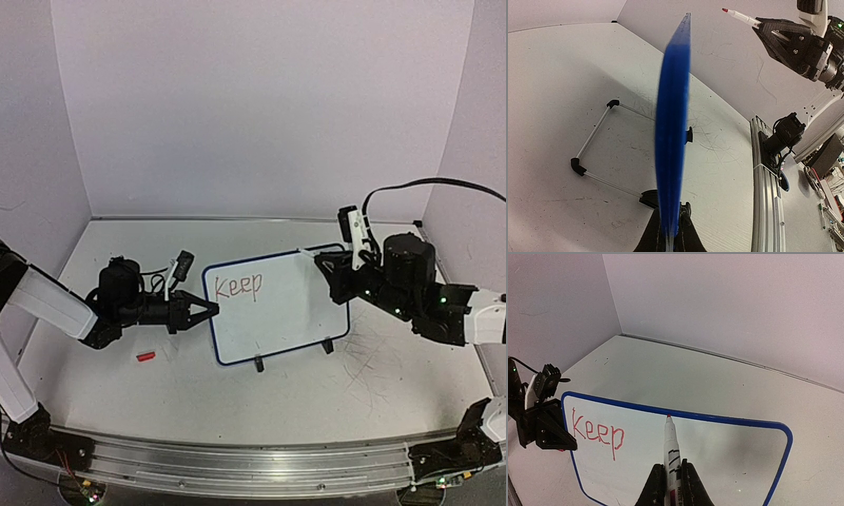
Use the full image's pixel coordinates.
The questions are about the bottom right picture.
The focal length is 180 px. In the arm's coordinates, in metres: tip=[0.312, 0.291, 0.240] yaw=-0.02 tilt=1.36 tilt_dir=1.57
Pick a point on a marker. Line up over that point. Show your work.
Marker: pixel (670, 443)
Going straight down, the gripper lands at: (676, 471)
Error right in the image ≈ -0.003 m
Error up in the image ≈ 0.018 m
Image right, in the arm's axes = (cos(yaw), sin(yaw)) = (cos(-0.02), sin(-0.02)) = (1.000, -0.020)
Image up, in the arm's axes = (-sin(yaw), cos(yaw)) = (0.020, 1.000)
Move = error right * image right + error up * image up = -0.003 * (1.000, -0.020) + 0.018 * (0.020, 1.000) = (-0.003, 0.018) m
New position = tip + move = (0.312, 0.291) + (-0.003, 0.018) = (0.309, 0.309) m
Distance to move = sqrt((-0.003)^2 + 0.018^2) = 0.018 m
Lined up to begin with (within 0.02 m)? 0.018 < 0.02, so yes
